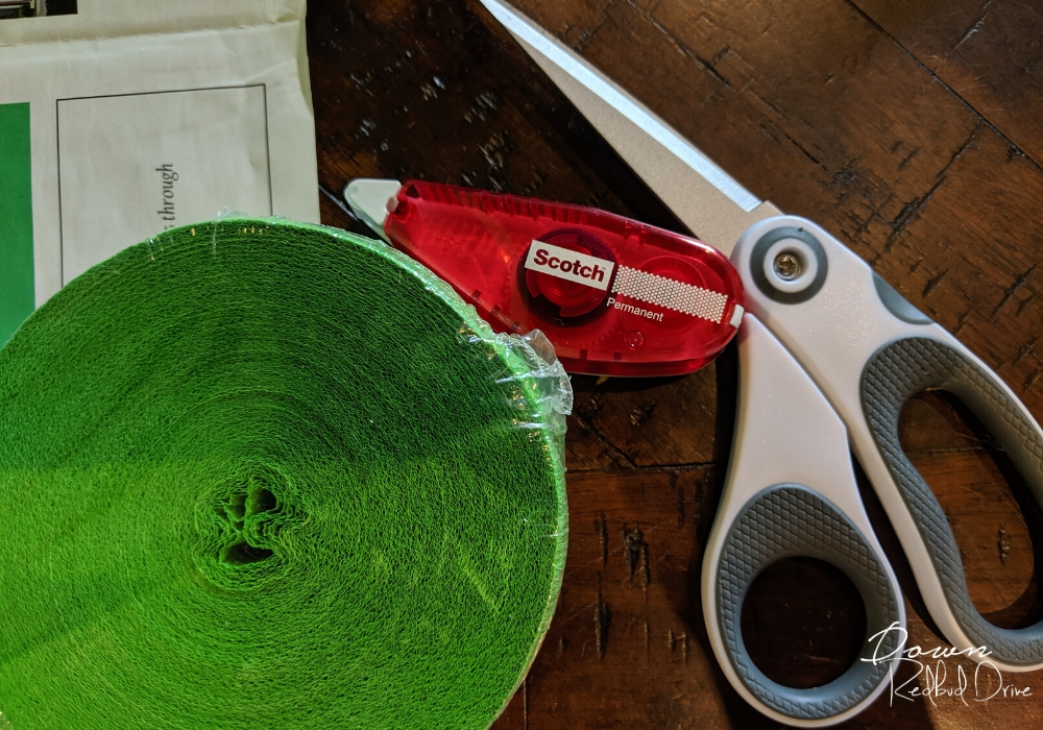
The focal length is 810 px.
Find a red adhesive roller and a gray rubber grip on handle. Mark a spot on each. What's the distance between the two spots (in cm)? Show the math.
Red adhesive roller: at (575, 277), depth: about 19.8 cm
Gray rubber grip on handle: at (804, 538), depth: about 20.2 cm
Gap across the image: about 8.7 cm
Depth gap = 20.2 - 19.8 = 0.4 cm
Straight-line distance = sqrt(gap across the image^2 + depth gap^2) = sqrt(8.7^2 + 0.4^2) = 8.7 cm
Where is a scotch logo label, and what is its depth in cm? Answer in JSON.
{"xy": [569, 265], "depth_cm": 19.7}
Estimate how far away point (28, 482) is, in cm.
15.5
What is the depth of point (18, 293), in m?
0.220
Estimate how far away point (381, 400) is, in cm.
14.9
